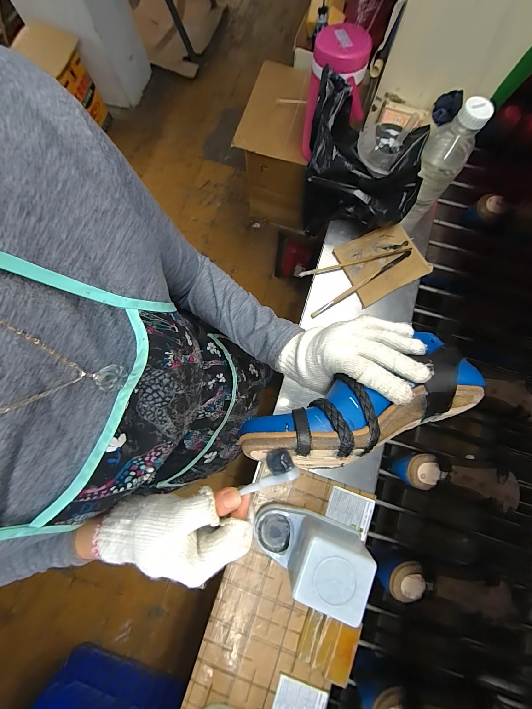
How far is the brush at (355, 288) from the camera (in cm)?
59.2
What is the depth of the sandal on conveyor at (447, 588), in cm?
50.3
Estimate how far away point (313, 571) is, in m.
0.401
